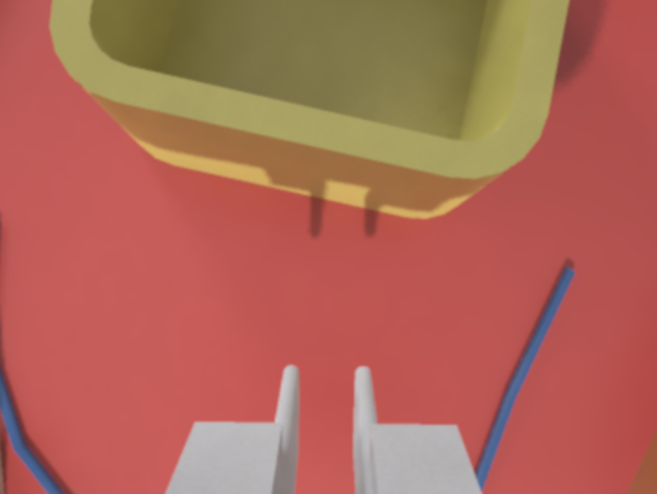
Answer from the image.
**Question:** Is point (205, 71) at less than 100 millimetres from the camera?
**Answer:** no

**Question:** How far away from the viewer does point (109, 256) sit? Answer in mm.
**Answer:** Close to 197 millimetres.

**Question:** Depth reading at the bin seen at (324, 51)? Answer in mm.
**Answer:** Close to 202 millimetres.

